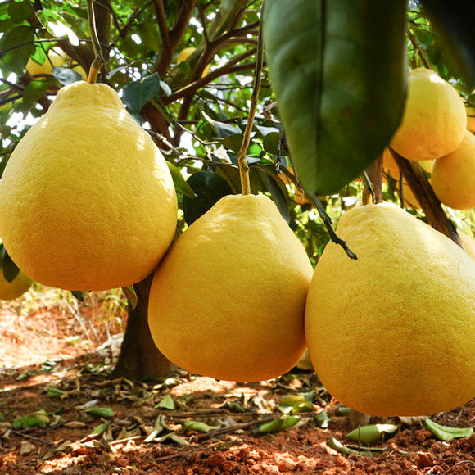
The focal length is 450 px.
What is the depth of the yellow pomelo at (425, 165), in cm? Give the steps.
Opposite edges: (382, 159), (431, 171)
True span: about 19.6 cm
Span in the image = sqrt((431 - 382)^2 + (171 - 159)^2) = 50 px
Depth = focal length * true span / span in the image = 450 * 19.6 / 50 = 176.4 cm
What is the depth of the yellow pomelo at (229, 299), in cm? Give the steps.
Opposite edges: (236, 194), (238, 382)
True span: about 25.6 cm
Span in the image = sqrt((238 - 236)^2 + (382 - 194)^2) = 188 px
Depth = focal length * true span / span in the image = 450 * 25.6 / 188 = 61.3 cm
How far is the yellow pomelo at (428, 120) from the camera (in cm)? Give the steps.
Opposite edges: (425, 68), (425, 161)
True span: about 25.3 cm
Span in the image = 161 - 68 = 93 px
Depth = focal length * true span / span in the image = 450 * 25.3 / 93 = 122.4 cm
